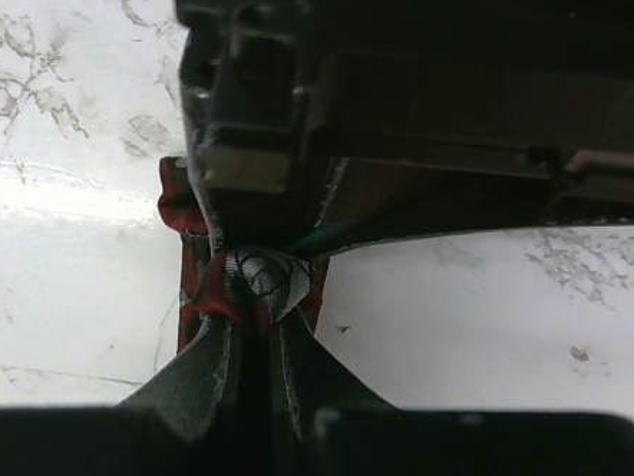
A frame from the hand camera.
Looking at pixel (210, 337) and pixel (59, 217), the one further back is pixel (59, 217).
Looking at pixel (386, 389) and pixel (507, 126), the one further back is pixel (386, 389).
Looking at pixel (591, 422) and pixel (238, 86), the one further back is pixel (238, 86).
In this image, the depth of pixel (218, 118) is roughly 6cm.
The real-world distance between pixel (218, 118) and pixel (507, 126) is approximately 3cm.
Straight-line distance, pixel (238, 86) to pixel (210, 337): 6cm.
